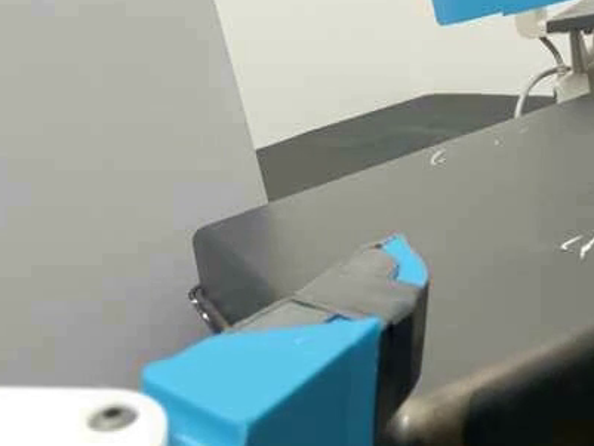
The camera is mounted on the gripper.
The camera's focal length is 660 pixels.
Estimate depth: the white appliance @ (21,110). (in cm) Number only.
40.4
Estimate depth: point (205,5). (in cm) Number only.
44.7
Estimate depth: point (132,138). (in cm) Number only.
43.6
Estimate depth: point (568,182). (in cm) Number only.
35.8
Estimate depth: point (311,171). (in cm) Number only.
97.9
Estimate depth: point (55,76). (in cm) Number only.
41.0
